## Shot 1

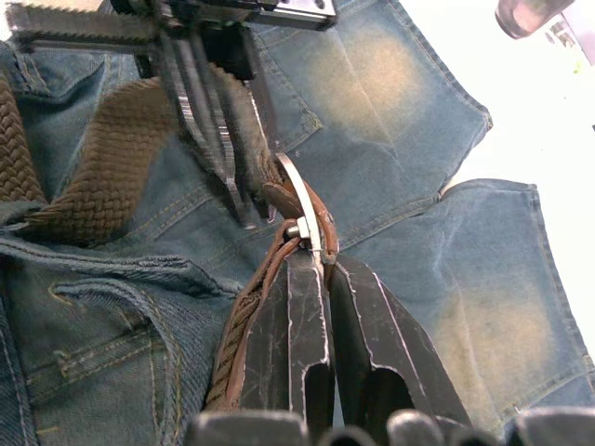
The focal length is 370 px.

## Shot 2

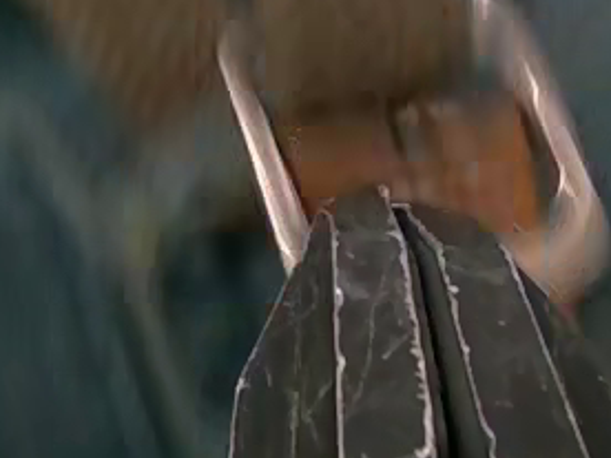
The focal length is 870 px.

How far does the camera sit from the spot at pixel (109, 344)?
12.0 centimetres
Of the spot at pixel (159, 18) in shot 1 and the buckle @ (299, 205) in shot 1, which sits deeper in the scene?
The spot at pixel (159, 18) in shot 1
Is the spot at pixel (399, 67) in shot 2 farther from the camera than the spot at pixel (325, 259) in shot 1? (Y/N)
Y
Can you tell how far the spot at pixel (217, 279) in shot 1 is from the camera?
20.4 centimetres
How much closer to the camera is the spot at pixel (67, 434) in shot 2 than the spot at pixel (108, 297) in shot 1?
3.9 centimetres
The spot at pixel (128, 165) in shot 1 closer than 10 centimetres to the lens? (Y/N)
N
